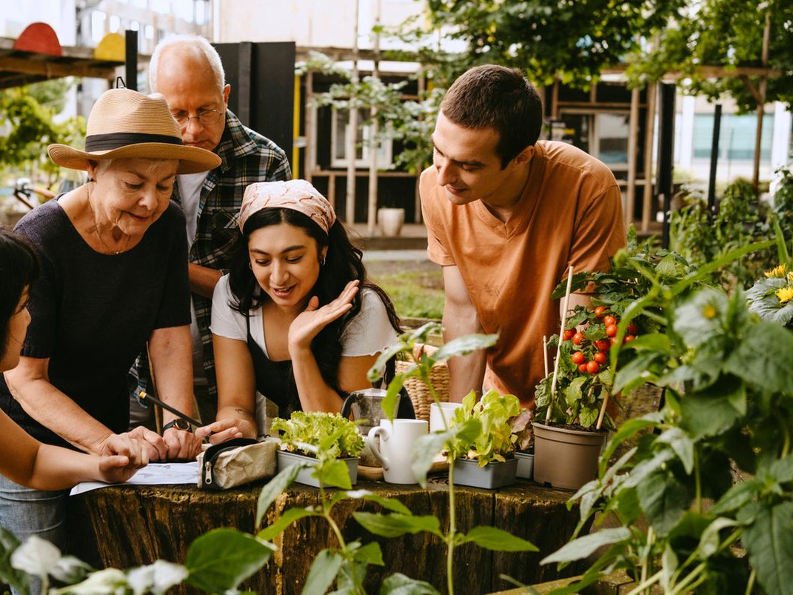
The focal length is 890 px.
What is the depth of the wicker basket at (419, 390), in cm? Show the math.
Edges: (397, 361), (428, 419)
True span ≈ 28.0 cm
Span in the image = √((428 - 397)² + (419 - 361)²) = 66 px
Depth = focal length × true span / span in the image = 890 × 28.0 / 66 = 377.6 cm
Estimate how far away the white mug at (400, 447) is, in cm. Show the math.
Edges: (396, 418), (396, 484)
True span ≈ 14.0 cm
Span in the image = 484 - 418 = 66 px
Depth = focal length × true span / span in the image = 890 × 14.0 / 66 = 188.8 cm
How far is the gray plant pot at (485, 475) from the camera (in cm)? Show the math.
Edges: (452, 474), (516, 473)
True span ≈ 13.3 cm
Span in the image = √((516 - 452)² + (474 - 473)²) = 64 px
Depth = focal length × true span / span in the image = 890 × 13.3 / 64 = 185.0 cm
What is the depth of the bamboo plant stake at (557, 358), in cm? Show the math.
Edges: (570, 265), (547, 425)
True span ≈ 34.2 cm
Span in the image = √((570 - 547)² + (425 - 265)²) = 162 px
Depth = focal length × true span / span in the image = 890 × 34.2 / 162 = 187.9 cm
